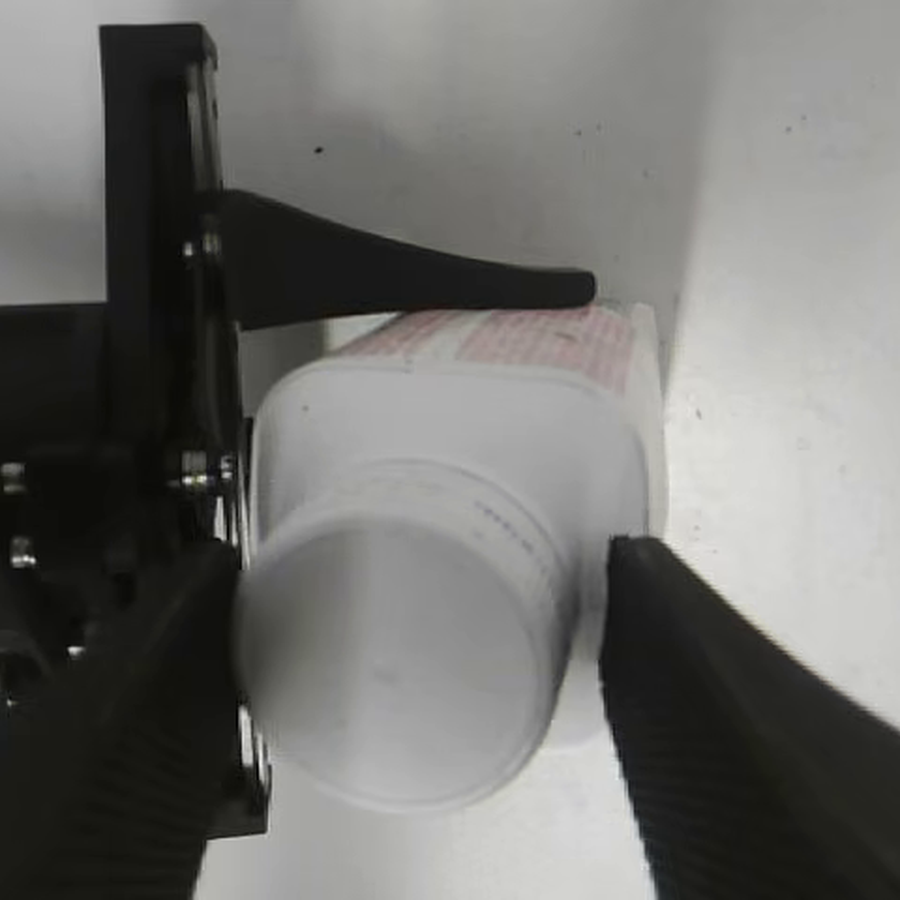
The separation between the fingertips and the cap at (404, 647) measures 1 inch.
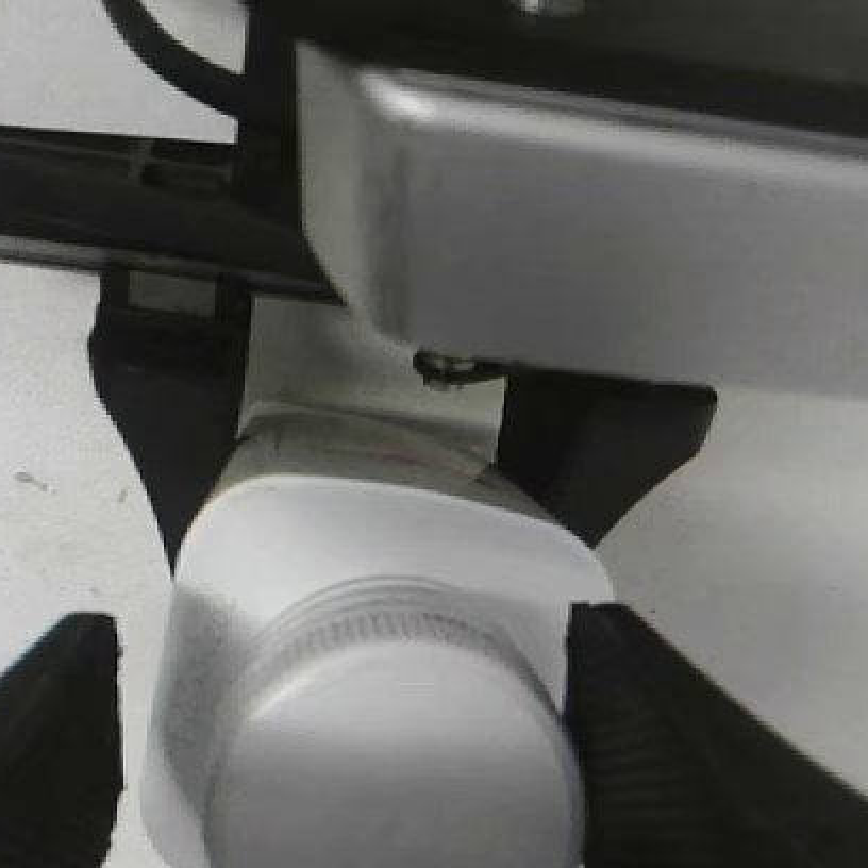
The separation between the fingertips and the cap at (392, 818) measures 1 inch.
